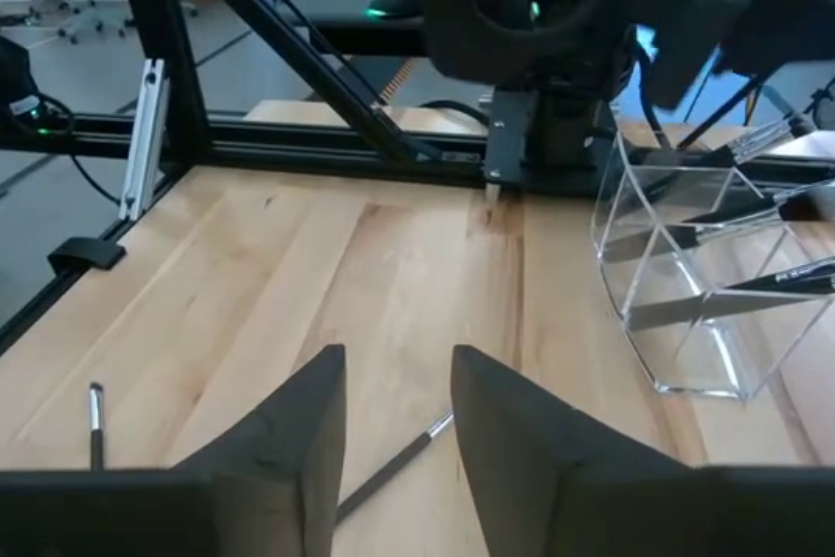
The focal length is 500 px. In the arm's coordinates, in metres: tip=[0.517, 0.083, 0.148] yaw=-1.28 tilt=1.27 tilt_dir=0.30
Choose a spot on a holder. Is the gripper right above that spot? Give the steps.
Holder: pixel (713, 334)
Spot straight below the gripper: below the picture
Error right in the picture ≈ 0.211 m
Error up in the picture ≈ 0.153 m
Picture right, in the arm's axes = (cos(yaw), sin(yaw)) = (cos(-1.28), sin(-1.28)) = (0.287, -0.958)
Picture up, in the arm's axes = (-sin(yaw), cos(yaw)) = (0.958, 0.287)
Move = error right × picture right + error up × picture up = 0.211 × (0.287, -0.958) + 0.153 × (0.958, 0.287) = (0.207, -0.158) m
Goal = tip + move = (0.517, 0.083) + (0.207, -0.158) = (0.724, -0.075) m
Length of the move = √(0.207² + (-0.158)²) = 0.260 m
Lined up (within 0.02 m)? 0.260 ≥ 0.02, so no
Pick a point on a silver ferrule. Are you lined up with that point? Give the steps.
Silver ferrule: pixel (441, 425)
Spot straight below the gripper: below the picture
Error right in the picture ≈ 0.031 m
Error up in the picture ≈ 0.092 m
Picture right, in the arm's axes = (cos(yaw), sin(yaw)) = (cos(-1.28), sin(-1.28)) = (0.287, -0.958)
Picture up, in the arm's axes = (-sin(yaw), cos(yaw)) = (0.958, 0.287)
Move = error right × picture right + error up × picture up = 0.031 × (0.287, -0.958) + 0.092 × (0.958, 0.287) = (0.097, -0.003) m
Goal = tip + move = (0.517, 0.083) + (0.097, -0.003) = (0.614, 0.080) m
Length of the move = √(0.097² + (-0.003)²) = 0.097 m
Lined up (within 0.02 m)? 0.097 ≥ 0.02, so no
